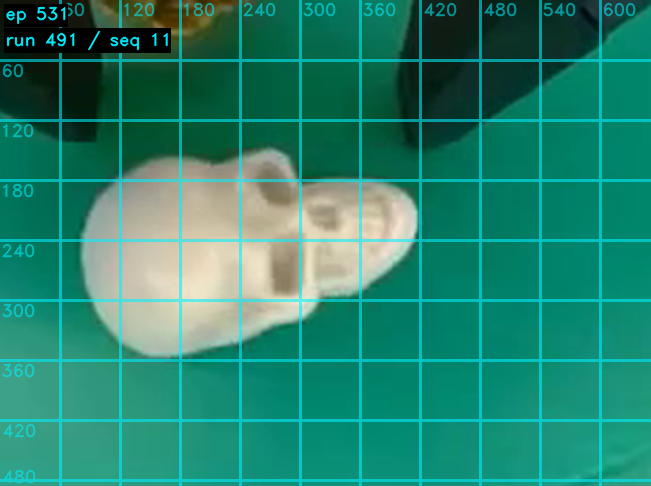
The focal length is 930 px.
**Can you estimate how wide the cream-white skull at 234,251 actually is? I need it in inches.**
0.8 inches

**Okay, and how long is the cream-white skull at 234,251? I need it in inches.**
1.4 inches

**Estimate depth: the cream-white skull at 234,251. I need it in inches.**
3.7 inches

